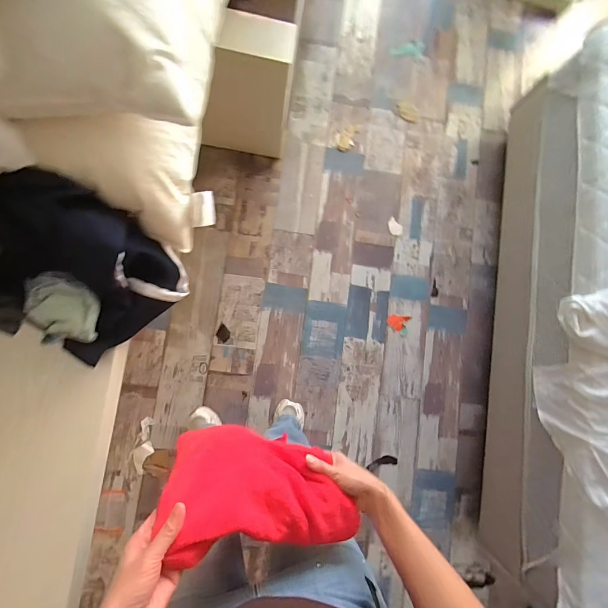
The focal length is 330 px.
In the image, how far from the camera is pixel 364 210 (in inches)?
50.70

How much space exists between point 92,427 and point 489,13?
1.84m

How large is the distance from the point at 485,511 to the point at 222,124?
5.363ft

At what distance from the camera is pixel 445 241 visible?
4.295 ft

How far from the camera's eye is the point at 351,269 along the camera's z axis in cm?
127.1

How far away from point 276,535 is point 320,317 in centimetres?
84.7

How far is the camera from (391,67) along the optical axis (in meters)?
1.27

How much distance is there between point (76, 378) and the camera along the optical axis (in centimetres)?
52.0

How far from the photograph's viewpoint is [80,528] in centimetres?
51.9

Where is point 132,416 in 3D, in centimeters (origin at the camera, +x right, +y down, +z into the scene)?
(-60.6, 39.6, 116.0)

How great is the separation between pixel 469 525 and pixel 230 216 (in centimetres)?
144.5

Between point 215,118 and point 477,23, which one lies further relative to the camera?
point 477,23

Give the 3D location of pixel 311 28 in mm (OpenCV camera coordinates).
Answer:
(28, -1023, 1225)

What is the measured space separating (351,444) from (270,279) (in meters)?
0.69

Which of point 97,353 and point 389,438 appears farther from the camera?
point 389,438

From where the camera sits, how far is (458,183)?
4.297 ft

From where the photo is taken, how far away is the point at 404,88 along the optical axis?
1.27 meters

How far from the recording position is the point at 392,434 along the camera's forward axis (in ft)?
4.07

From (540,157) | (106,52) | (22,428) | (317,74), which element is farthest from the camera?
(317,74)

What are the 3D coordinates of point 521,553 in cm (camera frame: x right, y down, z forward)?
(66.1, 75.6, 99.9)

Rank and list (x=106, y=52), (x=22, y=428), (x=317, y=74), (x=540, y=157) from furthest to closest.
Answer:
(x=317, y=74) > (x=540, y=157) > (x=22, y=428) > (x=106, y=52)

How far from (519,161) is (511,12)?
0.62 meters

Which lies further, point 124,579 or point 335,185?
point 335,185
